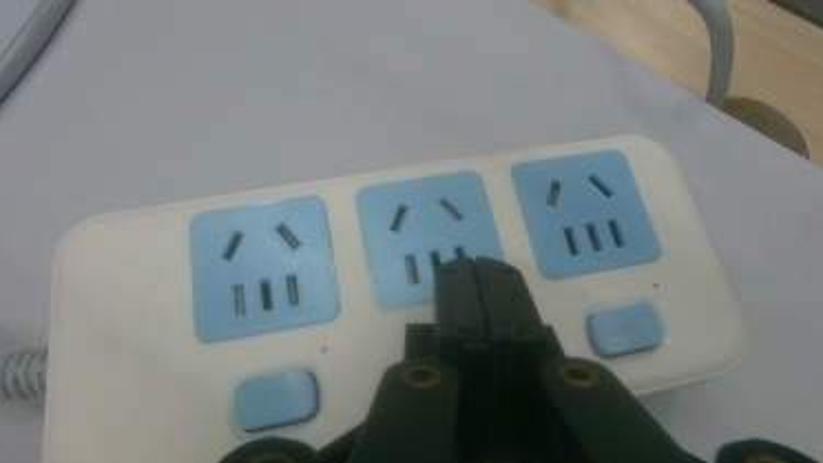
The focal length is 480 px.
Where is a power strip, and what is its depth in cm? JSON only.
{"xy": [237, 300], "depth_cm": 11.4}
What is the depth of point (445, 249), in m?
0.121
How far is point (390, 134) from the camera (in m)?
0.168
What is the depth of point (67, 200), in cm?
15.3
